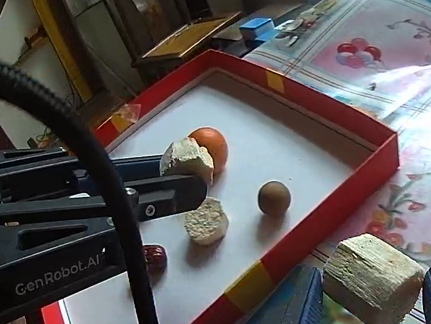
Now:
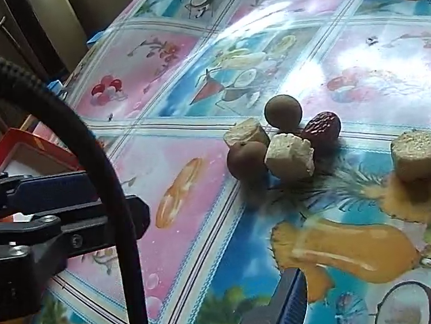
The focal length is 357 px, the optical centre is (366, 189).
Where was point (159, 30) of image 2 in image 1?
[426, 15]
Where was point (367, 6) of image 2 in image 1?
out of view
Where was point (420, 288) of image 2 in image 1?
out of view
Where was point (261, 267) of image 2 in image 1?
out of view
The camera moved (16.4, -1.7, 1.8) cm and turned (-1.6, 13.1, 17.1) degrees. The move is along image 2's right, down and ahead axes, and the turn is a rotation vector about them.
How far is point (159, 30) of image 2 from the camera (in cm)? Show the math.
Same point in image 1: (426, 15)
Lens distortion: too large to triangulate
Depth ≈ 33.2 cm
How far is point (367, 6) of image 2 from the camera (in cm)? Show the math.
Same point in image 1: out of view, so can't triangulate
Depth ≈ 31.3 cm
